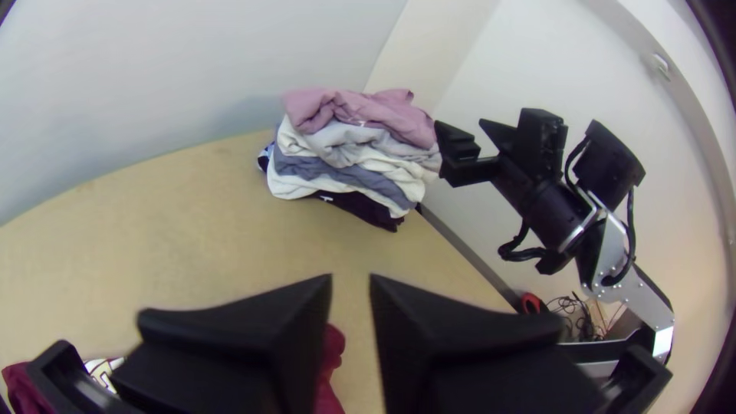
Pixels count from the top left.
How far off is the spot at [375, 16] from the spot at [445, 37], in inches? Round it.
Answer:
24
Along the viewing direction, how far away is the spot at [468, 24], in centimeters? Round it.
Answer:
106
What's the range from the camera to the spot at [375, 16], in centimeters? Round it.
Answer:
64
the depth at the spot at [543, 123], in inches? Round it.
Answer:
7
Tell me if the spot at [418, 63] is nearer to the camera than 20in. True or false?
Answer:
false
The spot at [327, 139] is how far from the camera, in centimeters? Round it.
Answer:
37
